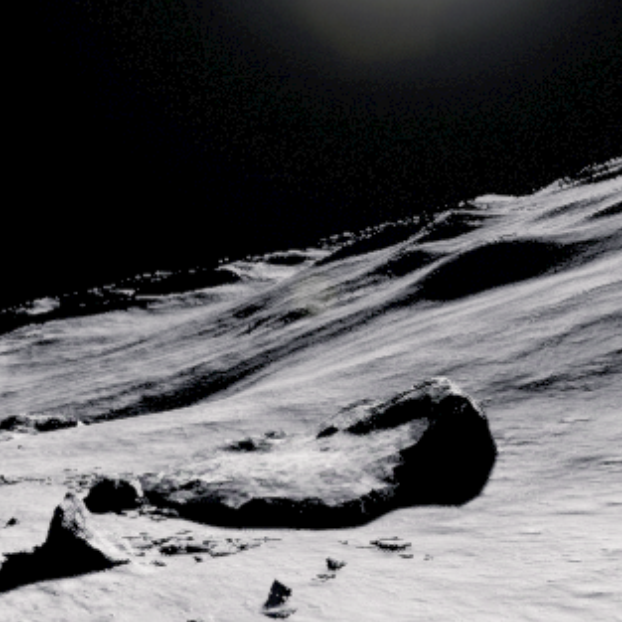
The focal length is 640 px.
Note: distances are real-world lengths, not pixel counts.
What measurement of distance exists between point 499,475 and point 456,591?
1996cm

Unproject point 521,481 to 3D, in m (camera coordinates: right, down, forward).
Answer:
(12.49, 10.43, 37.00)

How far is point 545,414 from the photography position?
5133cm

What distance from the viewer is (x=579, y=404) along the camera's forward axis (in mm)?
51238

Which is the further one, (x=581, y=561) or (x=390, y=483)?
(x=390, y=483)

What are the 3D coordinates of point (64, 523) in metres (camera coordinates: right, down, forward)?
(-9.88, 8.61, 23.96)

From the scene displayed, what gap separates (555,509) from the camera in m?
29.9

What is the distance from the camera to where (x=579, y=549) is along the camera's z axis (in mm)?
23824

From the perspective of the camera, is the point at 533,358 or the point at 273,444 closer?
the point at 273,444

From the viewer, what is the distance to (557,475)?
36838mm

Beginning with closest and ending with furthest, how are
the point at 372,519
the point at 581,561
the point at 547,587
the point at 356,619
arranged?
the point at 356,619 < the point at 547,587 < the point at 581,561 < the point at 372,519

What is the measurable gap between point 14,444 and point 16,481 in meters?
30.9

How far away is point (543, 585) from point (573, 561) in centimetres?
265

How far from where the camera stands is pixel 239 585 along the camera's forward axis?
21897 mm

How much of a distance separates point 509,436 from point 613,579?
28567 mm

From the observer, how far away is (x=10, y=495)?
43049 millimetres

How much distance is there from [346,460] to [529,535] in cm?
1603

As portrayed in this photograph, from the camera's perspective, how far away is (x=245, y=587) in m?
21.7

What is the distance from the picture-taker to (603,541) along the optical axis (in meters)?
24.3

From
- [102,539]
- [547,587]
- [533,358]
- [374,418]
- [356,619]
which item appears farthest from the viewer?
[533,358]

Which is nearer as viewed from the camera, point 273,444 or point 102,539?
point 102,539

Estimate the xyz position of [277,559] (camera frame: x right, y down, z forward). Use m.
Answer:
(-1.45, 10.73, 25.63)

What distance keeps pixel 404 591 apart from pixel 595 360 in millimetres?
46907
